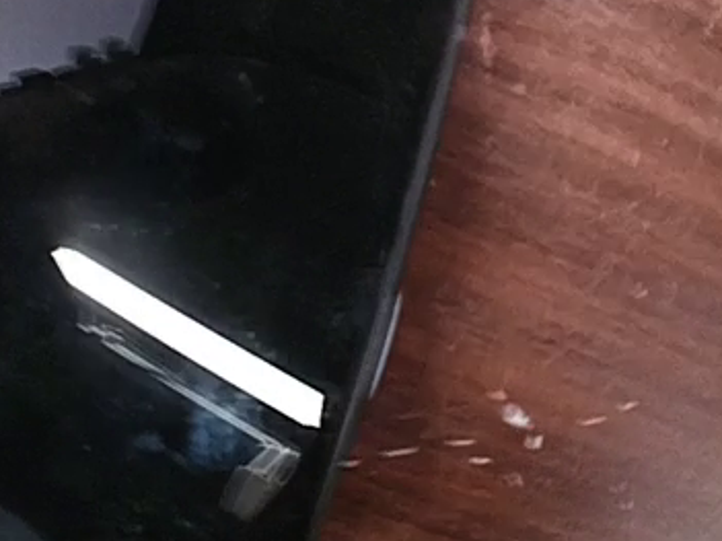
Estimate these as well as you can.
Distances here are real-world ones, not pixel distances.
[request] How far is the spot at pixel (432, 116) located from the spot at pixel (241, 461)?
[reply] Around 0.052 meters.
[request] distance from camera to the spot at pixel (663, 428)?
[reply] Looks like 0.098 meters.
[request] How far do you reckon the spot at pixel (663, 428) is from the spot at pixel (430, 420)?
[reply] About 0.036 meters.
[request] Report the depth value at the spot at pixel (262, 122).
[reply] Roughly 0.085 meters.
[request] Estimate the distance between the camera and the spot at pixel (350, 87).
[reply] Close to 0.084 meters.
